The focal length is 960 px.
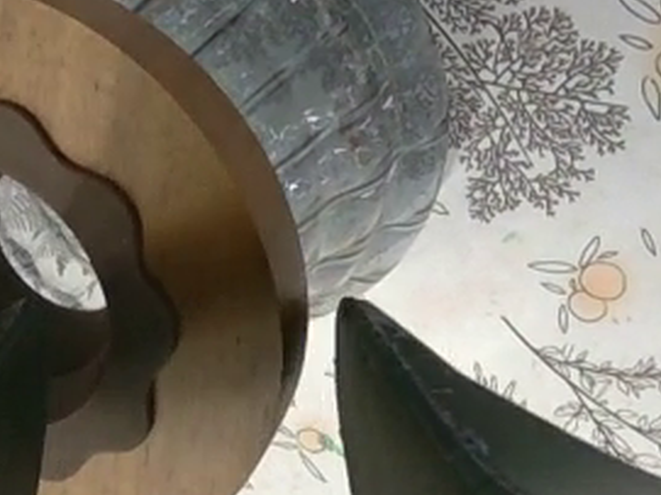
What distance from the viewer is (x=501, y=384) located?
0.825 feet

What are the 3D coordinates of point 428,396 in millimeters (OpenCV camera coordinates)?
(10, 15, 103)

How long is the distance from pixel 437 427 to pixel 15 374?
0.054 metres

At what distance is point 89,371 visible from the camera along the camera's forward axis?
0.152 meters

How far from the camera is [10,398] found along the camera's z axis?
113 millimetres

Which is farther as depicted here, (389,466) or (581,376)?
(581,376)

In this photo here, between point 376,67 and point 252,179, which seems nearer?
point 252,179

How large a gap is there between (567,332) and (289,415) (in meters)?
0.081

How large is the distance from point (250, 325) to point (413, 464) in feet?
0.143

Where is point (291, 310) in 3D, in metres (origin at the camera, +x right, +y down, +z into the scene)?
(-0.006, 0.009, 0.135)

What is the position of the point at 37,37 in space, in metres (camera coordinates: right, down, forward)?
(-0.039, -0.028, 0.124)

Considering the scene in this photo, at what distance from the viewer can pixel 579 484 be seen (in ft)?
0.265

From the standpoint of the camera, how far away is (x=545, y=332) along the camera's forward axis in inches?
9.52

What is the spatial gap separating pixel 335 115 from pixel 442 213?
58mm

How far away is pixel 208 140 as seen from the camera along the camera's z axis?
124 mm

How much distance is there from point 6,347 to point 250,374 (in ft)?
0.120

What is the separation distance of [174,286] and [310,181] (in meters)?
0.052

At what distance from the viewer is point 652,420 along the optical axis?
0.244m

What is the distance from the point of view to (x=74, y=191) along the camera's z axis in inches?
5.16

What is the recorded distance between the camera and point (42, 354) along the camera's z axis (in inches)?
5.25

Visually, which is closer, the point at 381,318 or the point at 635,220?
the point at 381,318

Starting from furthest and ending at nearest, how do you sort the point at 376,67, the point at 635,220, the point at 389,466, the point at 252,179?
the point at 635,220 > the point at 376,67 > the point at 252,179 > the point at 389,466

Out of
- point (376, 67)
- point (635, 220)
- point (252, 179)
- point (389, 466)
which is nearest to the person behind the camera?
point (389, 466)
